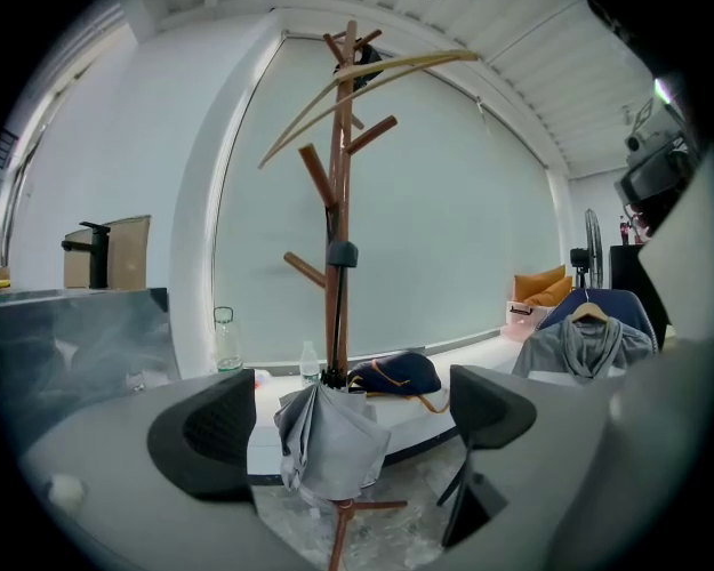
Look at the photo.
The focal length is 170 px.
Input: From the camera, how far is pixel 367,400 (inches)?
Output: 21.0 in
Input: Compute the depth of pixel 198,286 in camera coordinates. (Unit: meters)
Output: 0.435 m
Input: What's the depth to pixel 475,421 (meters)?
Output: 0.067 m
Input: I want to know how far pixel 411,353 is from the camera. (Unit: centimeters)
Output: 73.5 cm
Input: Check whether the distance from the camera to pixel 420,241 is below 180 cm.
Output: yes
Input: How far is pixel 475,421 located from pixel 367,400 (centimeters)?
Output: 56.9 cm
